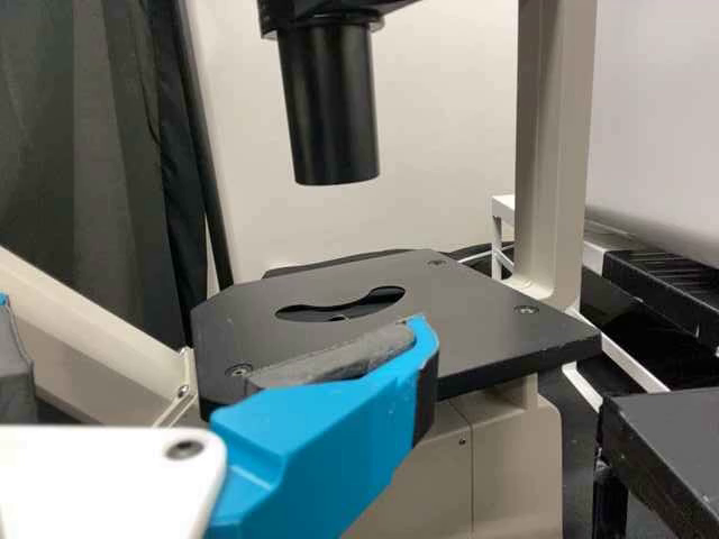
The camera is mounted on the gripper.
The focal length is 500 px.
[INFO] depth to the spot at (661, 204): 35 centimeters
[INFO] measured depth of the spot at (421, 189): 101 centimeters
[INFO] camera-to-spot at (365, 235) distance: 104 centimeters
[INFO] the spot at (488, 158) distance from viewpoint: 101 centimeters
